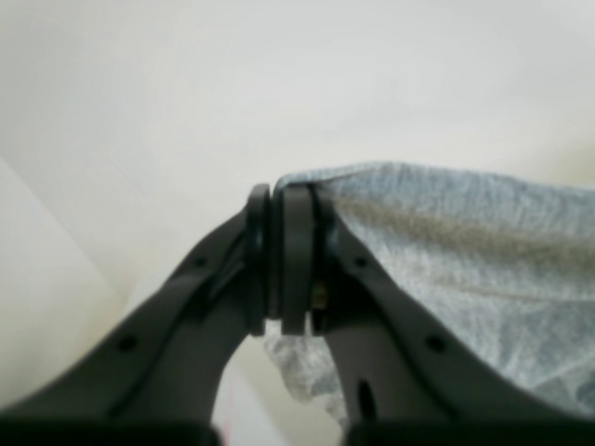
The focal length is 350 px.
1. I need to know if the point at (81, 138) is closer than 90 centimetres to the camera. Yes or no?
yes
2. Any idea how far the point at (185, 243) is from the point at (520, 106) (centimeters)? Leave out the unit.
60.8
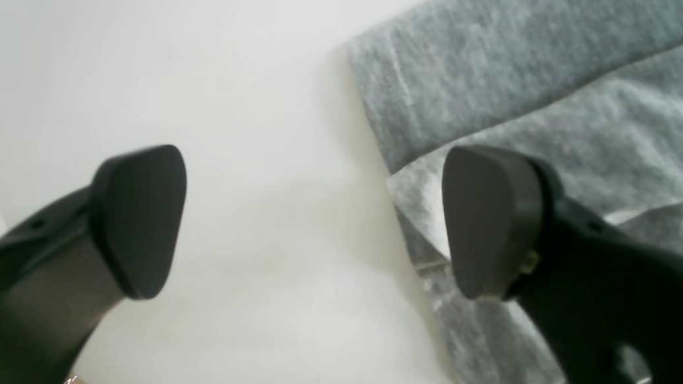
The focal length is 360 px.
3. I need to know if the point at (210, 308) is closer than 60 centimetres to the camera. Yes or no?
yes
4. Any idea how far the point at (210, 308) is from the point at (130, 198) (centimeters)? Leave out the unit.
19.0
